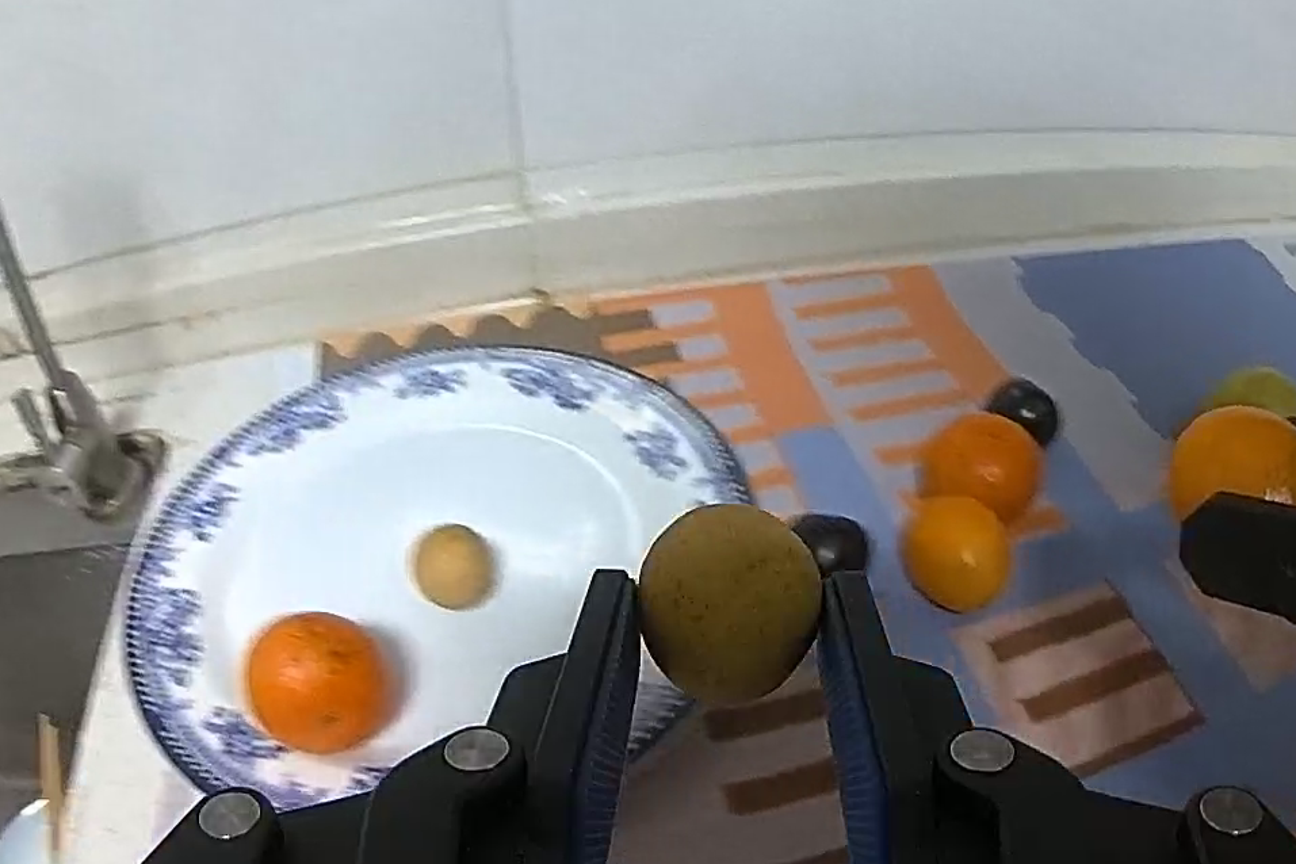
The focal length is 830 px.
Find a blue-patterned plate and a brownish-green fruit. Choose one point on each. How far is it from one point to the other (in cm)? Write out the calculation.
Blue-patterned plate: pixel (522, 400), depth ≈ 32.1 cm
Brownish-green fruit: pixel (731, 599), depth ≈ 11.1 cm
Gap across the image ≈ 8.5 cm
Depth gap = 32.1 − 11.1 = 21.0 cm
Straight-line distance = √(gap across the image² + depth gap²) = √(8.5² + 21.0²) = 22.7 cm
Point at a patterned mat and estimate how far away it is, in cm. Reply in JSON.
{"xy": [1145, 684], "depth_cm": 21.7}
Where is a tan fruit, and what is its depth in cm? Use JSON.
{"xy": [450, 565], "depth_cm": 23.4}
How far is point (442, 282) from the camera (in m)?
0.382
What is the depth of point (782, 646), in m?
0.112
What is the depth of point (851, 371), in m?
0.349
